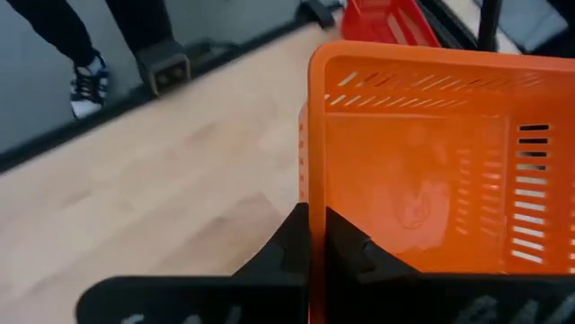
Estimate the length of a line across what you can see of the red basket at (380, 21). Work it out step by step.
Real size ≈ 12.6 cm
Opposite edges: (343, 17), (426, 23)
Apparent size = √((426 - 343)² + (23 - 17)²) = 83 px
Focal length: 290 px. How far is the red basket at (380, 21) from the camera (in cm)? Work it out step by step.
Depth = focal length · real size / apparent size = 290 · 12.6 / 83 = 44.0 cm
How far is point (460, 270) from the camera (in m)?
0.18
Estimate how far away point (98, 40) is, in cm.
108.3
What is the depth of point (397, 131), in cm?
16.8
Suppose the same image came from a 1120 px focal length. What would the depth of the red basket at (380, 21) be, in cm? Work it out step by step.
Depth = focal length · real size / apparent size = 1120 · 12.6 / 83 = 170.0 cm
